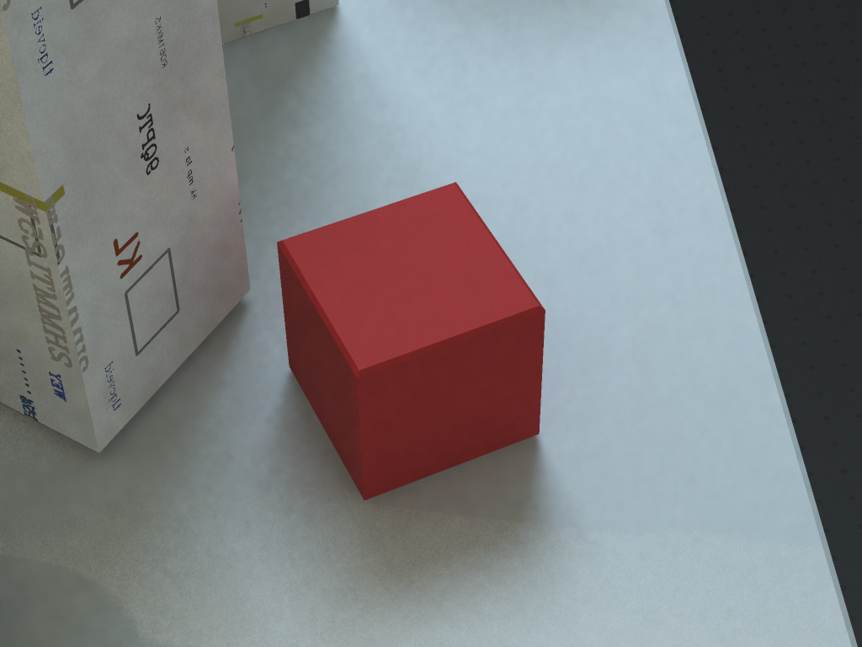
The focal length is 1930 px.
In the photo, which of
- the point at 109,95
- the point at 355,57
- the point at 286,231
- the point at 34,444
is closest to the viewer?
the point at 109,95

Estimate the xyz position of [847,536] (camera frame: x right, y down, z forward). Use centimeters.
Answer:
(28.9, 14.7, 134.0)

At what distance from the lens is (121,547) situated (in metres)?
0.459

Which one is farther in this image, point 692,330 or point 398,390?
point 692,330

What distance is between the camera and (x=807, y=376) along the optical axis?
1.437 metres

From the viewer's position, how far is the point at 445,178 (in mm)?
543

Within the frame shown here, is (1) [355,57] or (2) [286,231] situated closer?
(2) [286,231]

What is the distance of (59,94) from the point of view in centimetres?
40.0

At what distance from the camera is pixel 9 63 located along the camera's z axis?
1.255 feet

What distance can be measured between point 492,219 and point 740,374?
0.084 m

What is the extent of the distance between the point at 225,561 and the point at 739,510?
0.123 meters

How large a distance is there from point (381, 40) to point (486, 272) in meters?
0.153

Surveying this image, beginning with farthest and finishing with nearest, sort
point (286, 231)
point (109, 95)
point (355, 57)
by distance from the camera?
point (355, 57)
point (286, 231)
point (109, 95)

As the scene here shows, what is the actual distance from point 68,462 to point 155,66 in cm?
10.7

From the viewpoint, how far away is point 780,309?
1.483 m

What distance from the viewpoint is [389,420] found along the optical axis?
0.448m

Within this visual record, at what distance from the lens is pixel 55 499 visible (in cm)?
46.8

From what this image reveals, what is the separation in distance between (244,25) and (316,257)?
0.485ft

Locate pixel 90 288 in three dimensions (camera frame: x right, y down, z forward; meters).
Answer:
(-0.078, -0.008, 0.440)

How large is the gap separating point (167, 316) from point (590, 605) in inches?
4.94

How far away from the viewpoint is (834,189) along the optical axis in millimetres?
1571

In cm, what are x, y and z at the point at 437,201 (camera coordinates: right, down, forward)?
(0.2, -2.9, 46.8)

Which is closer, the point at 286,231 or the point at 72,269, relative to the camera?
the point at 72,269
